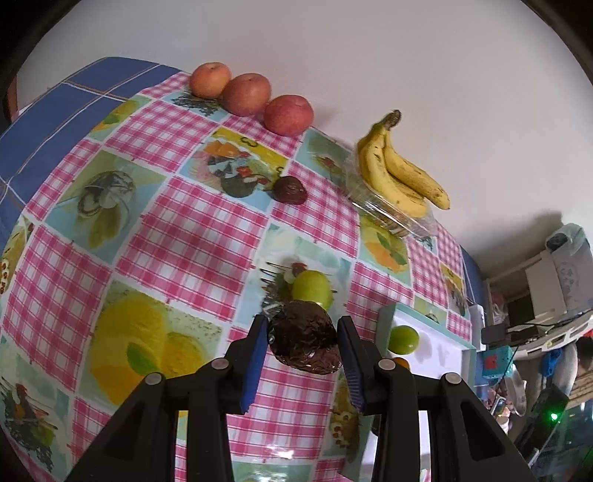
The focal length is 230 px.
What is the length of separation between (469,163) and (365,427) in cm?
50.3

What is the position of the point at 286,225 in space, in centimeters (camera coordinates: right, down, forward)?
(-1.5, -3.9, 25.5)

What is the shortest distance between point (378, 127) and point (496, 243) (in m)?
0.534

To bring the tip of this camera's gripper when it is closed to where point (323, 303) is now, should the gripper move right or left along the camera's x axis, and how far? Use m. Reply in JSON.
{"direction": "right", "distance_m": 0.022}

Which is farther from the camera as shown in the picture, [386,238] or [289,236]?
[386,238]

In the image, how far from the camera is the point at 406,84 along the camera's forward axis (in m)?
0.271

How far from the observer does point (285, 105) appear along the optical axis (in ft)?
0.923

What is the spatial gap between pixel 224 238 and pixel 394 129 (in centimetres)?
36.0

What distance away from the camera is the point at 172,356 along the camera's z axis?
6.10 inches

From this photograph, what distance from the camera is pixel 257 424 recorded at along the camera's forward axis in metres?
0.164

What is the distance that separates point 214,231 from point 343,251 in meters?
0.156

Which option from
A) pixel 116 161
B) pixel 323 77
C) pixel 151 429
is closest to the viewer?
pixel 151 429

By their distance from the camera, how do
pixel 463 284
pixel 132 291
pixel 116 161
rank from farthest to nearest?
pixel 463 284
pixel 116 161
pixel 132 291

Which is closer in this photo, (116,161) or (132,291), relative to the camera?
(132,291)

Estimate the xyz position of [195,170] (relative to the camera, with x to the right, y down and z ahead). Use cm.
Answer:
(-11.9, -10.3, 22.5)

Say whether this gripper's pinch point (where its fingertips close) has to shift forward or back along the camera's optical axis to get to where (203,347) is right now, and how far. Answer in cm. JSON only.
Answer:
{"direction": "forward", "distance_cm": 4.1}

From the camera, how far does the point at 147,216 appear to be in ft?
0.604

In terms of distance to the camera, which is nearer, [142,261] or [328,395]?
[142,261]

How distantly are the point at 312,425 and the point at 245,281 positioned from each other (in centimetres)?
16.2

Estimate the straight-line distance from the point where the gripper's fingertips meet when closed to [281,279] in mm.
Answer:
105

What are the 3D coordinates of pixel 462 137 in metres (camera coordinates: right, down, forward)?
(0.317, -0.240, 0.310)

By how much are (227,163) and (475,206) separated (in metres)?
0.546

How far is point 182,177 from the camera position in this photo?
0.215m

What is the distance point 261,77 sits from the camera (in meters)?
0.262

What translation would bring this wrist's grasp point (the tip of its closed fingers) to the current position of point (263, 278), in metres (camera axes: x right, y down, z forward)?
(-0.036, -0.017, 0.093)

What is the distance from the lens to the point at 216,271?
0.203m

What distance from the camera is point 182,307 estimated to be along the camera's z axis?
0.175m
